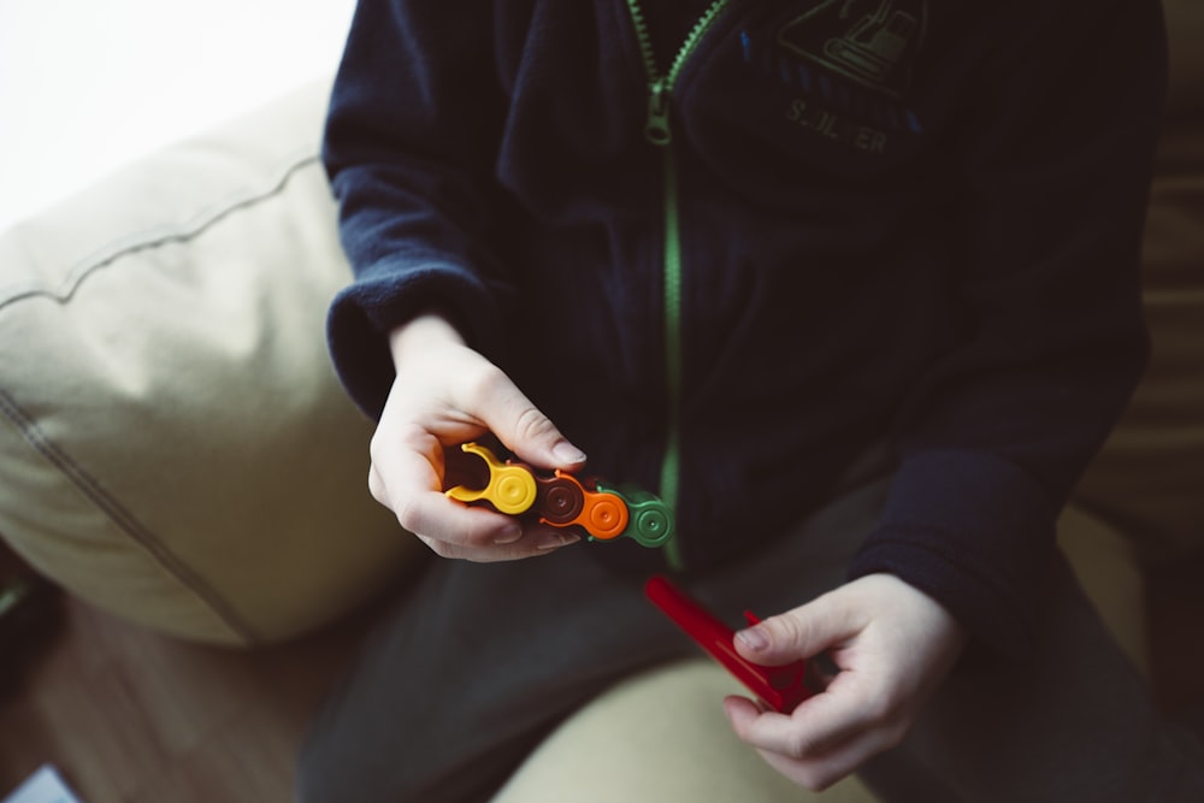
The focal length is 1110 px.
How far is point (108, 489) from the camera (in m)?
0.649
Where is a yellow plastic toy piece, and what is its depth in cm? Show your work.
Location: (500, 484)
Edges: (460, 448), (533, 500)
Size in pixels = √((533 − 460)² + (500 − 448)²) = 90 px
Real size ≈ 3.9 cm
Depth = focal length × real size ÷ size in pixels = 1110 × 3.9 ÷ 90 = 48.1 cm
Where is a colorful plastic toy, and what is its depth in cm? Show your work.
Location: (567, 500)
Edges: (452, 488), (671, 526)
Size in pixels = √((671 − 452)² + (526 − 488)²) = 222 px
Real size ≈ 9.7 cm
Depth = focal length × real size ÷ size in pixels = 1110 × 9.7 ÷ 222 = 48.5 cm
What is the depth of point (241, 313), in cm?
67.0
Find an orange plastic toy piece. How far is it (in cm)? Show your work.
Location: (595, 512)
Edges: (556, 478), (626, 526)
Size in pixels = √((626 − 556)² + (526 − 478)²) = 85 px
Real size ≈ 3.7 cm
Depth = focal length × real size ÷ size in pixels = 1110 × 3.7 ÷ 85 = 48.3 cm
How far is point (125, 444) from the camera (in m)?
0.639
